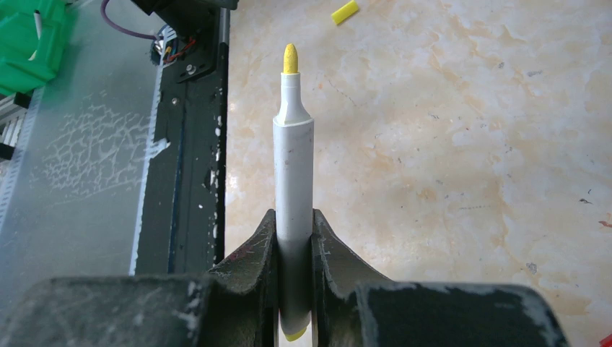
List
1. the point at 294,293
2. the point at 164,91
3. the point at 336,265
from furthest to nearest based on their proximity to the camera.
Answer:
the point at 164,91 → the point at 294,293 → the point at 336,265

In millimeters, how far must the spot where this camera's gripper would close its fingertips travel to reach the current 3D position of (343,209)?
141

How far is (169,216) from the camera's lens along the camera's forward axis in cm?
37.0

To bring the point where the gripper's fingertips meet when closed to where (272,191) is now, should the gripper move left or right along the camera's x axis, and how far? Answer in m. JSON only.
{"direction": "left", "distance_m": 0.031}

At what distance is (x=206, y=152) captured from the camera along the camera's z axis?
15.07 inches

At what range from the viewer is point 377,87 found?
0.310 meters

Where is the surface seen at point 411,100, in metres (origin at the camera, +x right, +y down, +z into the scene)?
(0.098, -0.070, 0.290)

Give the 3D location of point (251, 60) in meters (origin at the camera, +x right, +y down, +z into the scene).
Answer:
(-0.071, -0.150, 0.405)

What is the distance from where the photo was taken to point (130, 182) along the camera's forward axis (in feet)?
1.380

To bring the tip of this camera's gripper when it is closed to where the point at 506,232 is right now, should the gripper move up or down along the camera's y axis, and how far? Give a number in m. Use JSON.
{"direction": "down", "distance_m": 0.021}

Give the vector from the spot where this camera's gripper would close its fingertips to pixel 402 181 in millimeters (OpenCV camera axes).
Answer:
(87, -16, 121)

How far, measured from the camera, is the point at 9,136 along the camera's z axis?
0.643 metres

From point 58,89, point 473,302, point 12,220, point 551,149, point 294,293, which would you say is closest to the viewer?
point 473,302

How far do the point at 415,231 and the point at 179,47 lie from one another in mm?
428

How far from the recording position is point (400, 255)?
0.251 m

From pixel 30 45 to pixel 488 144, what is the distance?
34.94 inches

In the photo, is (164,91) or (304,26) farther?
(164,91)

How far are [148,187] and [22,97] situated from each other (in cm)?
49.0

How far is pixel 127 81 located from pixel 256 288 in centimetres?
56.3

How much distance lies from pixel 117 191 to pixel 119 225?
51mm

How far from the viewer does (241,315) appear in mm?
49

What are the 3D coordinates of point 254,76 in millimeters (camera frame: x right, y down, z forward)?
(-65, -124, 392)

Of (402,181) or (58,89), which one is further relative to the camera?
(58,89)

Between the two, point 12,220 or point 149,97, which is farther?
point 12,220

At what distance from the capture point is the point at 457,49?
0.286 m

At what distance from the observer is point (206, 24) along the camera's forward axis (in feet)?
1.485

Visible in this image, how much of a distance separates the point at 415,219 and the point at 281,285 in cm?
17.7
